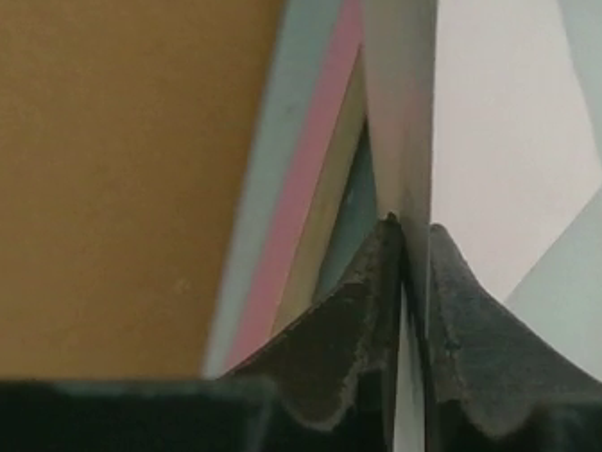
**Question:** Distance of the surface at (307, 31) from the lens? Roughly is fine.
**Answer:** Depth: 32 cm.

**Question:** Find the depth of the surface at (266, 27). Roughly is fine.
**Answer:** Around 30 cm.

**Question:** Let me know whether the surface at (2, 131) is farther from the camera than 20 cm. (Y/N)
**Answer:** Y

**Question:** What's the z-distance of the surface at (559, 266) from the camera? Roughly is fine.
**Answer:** About 46 cm.

